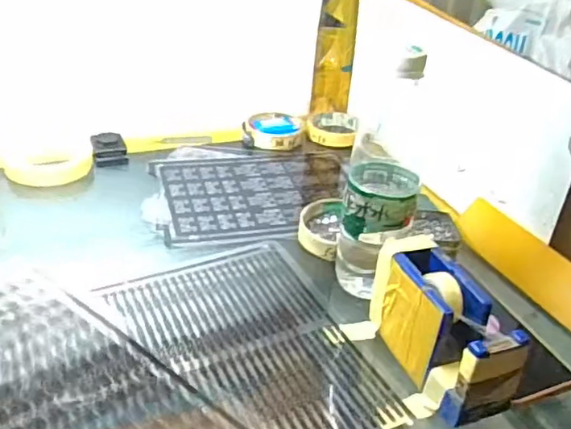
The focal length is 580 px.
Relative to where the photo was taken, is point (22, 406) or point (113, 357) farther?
point (113, 357)

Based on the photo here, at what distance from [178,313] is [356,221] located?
17.3 centimetres

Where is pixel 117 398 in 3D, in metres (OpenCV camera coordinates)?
(-0.120, 0.132, 0.427)

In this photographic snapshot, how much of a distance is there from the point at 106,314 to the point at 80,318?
0.021 metres

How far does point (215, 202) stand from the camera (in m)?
0.680

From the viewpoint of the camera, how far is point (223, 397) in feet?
1.419

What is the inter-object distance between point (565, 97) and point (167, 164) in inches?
18.34

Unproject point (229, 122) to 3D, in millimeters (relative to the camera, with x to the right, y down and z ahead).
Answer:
(-88, -147, 939)

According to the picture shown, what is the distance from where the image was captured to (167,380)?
1.455 ft

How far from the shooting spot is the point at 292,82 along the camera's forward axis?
0.909 m

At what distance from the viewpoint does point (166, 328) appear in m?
0.495

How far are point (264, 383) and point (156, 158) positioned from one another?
401 millimetres

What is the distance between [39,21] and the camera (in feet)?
2.742

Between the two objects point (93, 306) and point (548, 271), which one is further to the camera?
point (548, 271)

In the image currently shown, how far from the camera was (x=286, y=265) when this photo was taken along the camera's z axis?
1.903 feet

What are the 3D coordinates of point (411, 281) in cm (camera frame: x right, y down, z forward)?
(9.6, 5.1, 44.3)

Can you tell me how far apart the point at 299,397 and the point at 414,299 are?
0.114m

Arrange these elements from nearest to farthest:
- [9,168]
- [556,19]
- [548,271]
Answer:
1. [548,271]
2. [556,19]
3. [9,168]

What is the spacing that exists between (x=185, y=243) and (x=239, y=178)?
0.155m

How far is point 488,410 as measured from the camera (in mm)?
412

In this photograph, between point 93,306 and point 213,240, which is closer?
point 93,306

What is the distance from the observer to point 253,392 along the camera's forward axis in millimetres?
439

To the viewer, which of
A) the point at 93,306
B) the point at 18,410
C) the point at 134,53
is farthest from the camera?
the point at 134,53
